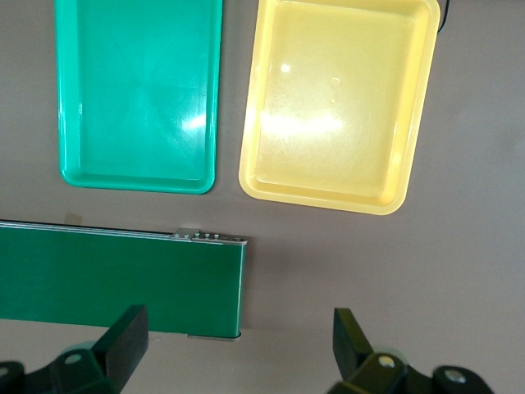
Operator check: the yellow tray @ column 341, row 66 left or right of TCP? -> right
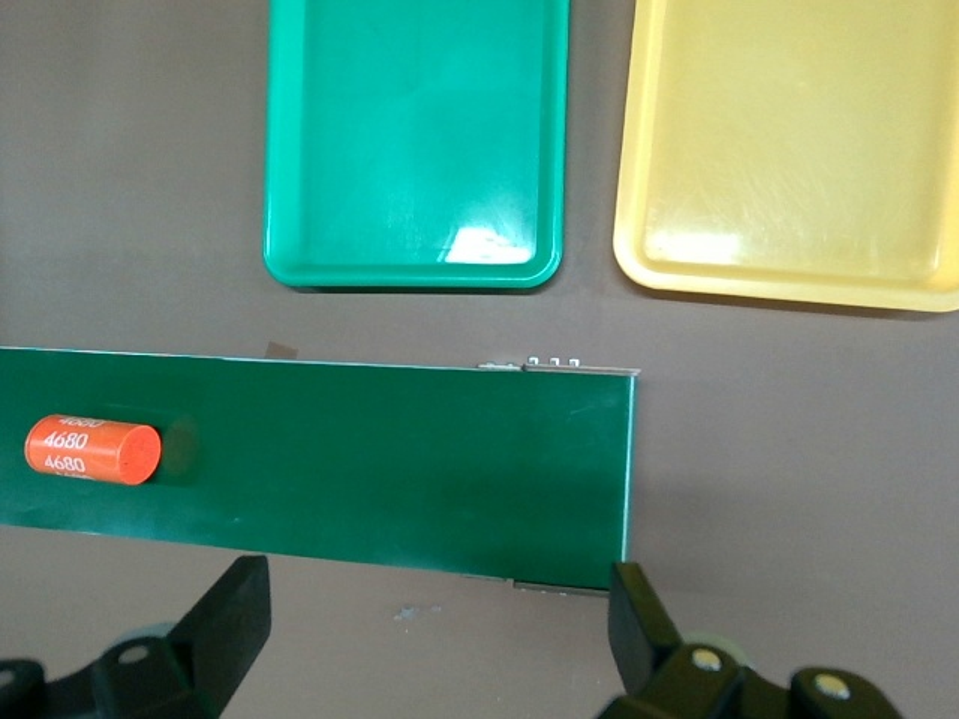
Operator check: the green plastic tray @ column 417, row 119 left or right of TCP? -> left
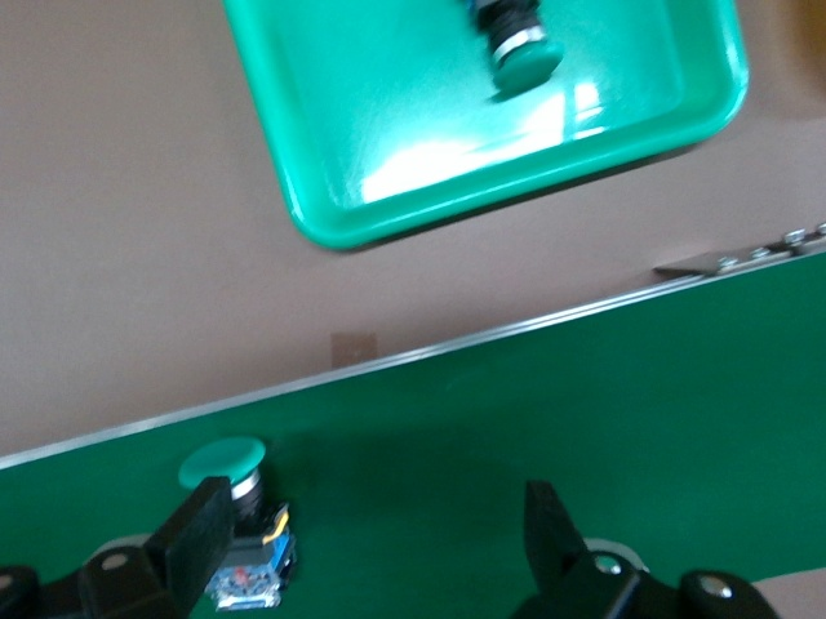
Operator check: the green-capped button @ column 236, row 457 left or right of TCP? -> left
